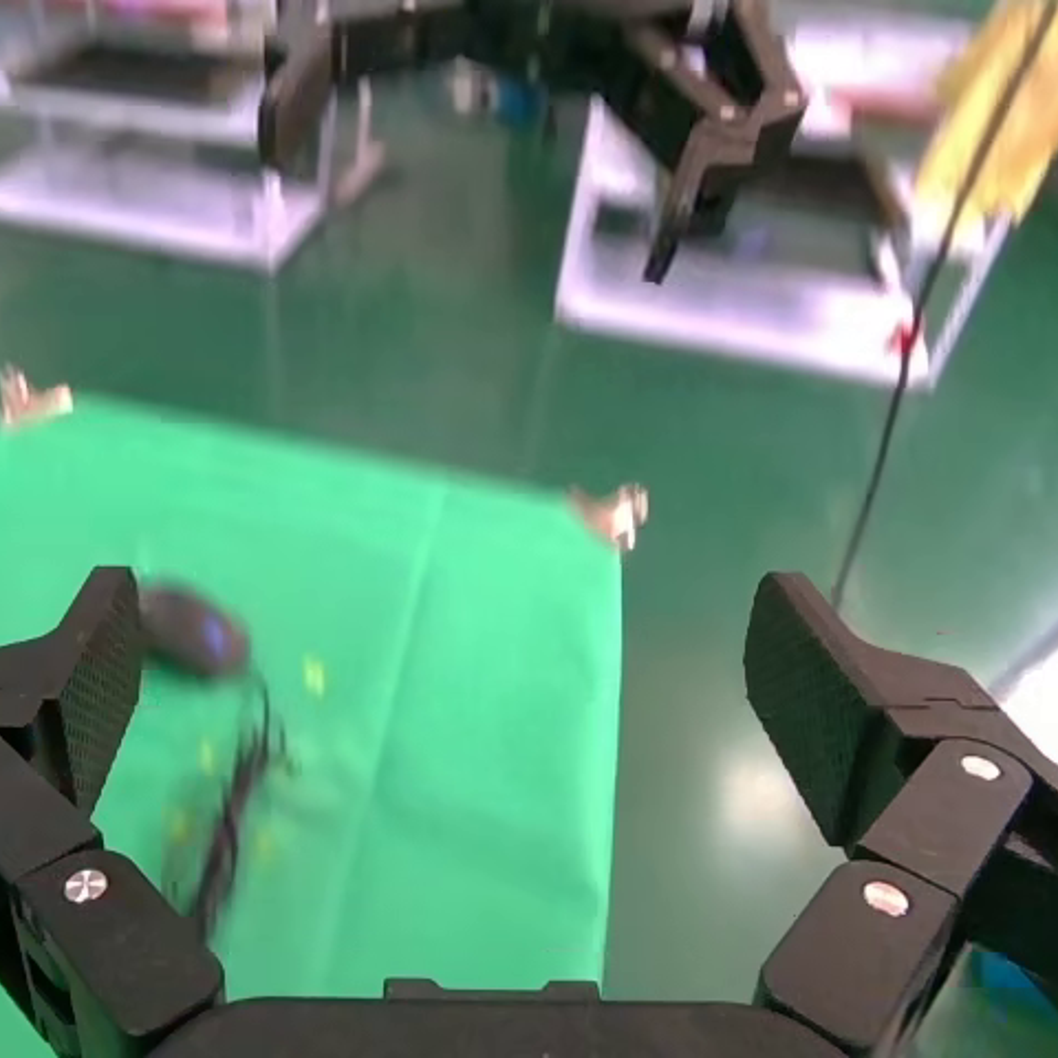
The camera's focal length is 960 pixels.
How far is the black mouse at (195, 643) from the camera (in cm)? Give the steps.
Physical span ≈ 5.6 cm
Endpoints: (195, 594), (195, 675)
Span in the image = 675 - 594 = 81 px
Depth = focal length × physical span / span in the image = 960 × 5.6 / 81 = 66.4 cm
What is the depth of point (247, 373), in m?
2.275
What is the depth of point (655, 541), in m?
1.945
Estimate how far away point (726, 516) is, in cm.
203.0
